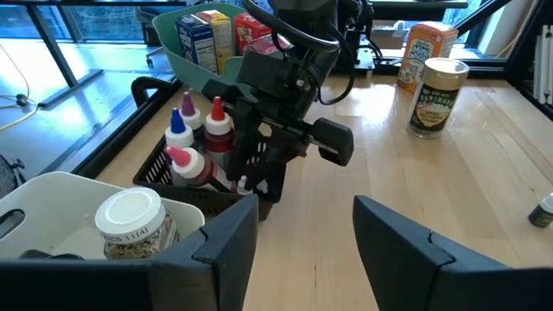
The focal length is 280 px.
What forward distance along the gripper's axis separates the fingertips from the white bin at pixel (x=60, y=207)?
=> 6.3 inches.
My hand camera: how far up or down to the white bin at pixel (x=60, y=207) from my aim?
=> Down by 3.7 inches.
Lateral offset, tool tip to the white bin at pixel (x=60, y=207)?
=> Left by 9.6 inches.
